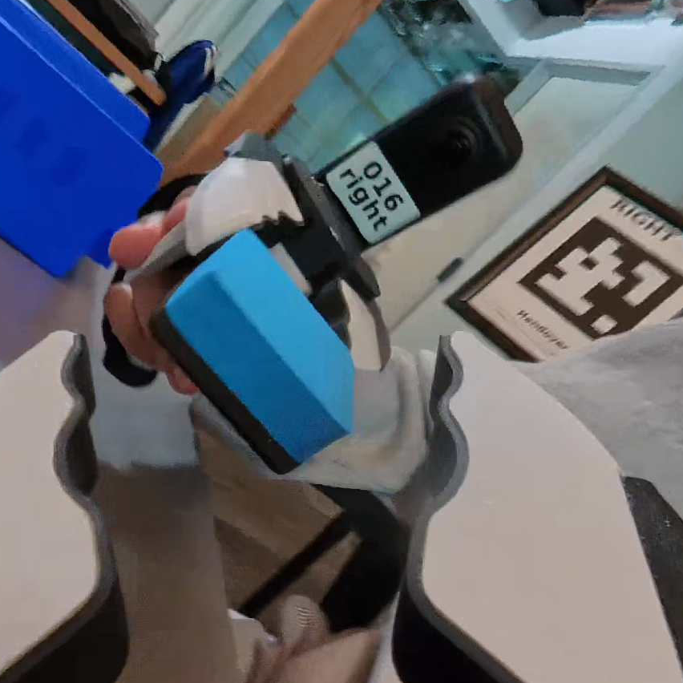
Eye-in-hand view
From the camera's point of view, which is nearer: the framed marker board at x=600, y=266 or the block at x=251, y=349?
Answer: block
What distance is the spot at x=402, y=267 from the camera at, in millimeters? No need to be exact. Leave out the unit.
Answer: 3979
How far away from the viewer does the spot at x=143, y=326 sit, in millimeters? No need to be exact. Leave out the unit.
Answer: 261
